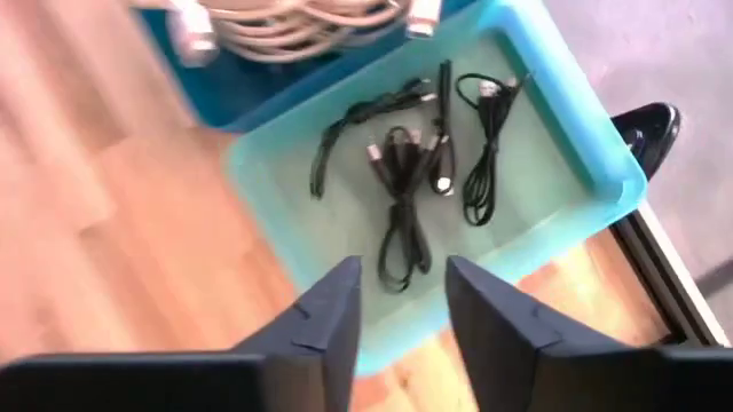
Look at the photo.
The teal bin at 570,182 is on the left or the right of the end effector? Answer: right
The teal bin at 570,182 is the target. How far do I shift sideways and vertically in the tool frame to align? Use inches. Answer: 6.5 to the right, then 1.6 down
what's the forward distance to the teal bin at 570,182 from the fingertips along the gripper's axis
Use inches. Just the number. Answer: 8.7
